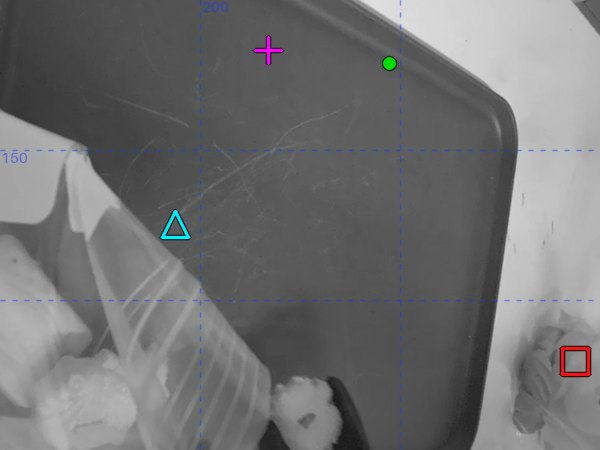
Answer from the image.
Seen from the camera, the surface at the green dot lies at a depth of 28.4 centimetres.
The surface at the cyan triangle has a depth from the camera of 18.3 centimetres.
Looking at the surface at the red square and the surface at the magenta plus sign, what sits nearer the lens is the surface at the magenta plus sign.
